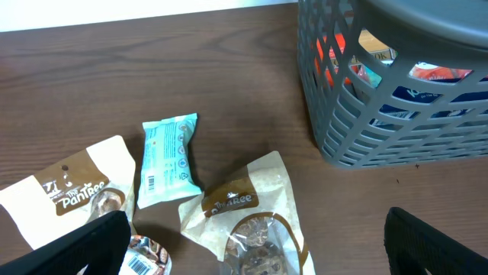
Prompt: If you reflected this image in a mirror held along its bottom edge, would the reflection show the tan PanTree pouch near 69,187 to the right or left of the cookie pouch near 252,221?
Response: left

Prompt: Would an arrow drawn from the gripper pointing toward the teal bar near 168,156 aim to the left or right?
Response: left

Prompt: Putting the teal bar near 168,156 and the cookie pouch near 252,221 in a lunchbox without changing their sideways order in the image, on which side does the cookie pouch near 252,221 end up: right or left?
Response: right

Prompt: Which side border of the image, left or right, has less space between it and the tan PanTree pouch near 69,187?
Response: left

